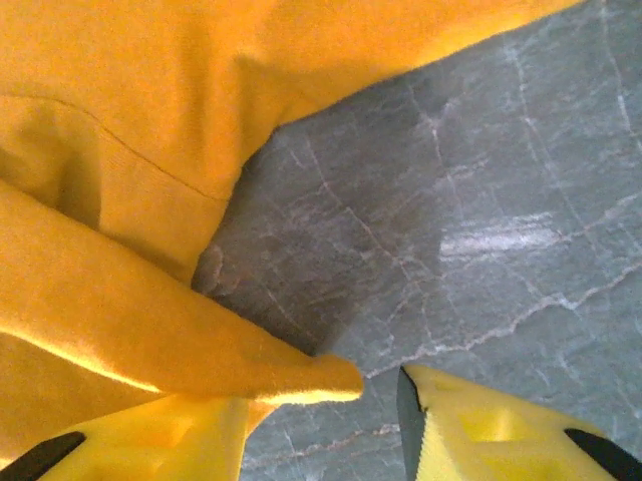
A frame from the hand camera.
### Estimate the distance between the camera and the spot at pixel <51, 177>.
8.8 cm.

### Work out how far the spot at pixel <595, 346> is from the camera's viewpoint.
10.9 cm.

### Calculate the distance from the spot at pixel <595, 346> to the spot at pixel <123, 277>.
12.5 cm.

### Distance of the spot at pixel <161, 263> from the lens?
9.5 cm.

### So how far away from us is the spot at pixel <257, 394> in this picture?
8.8 cm.

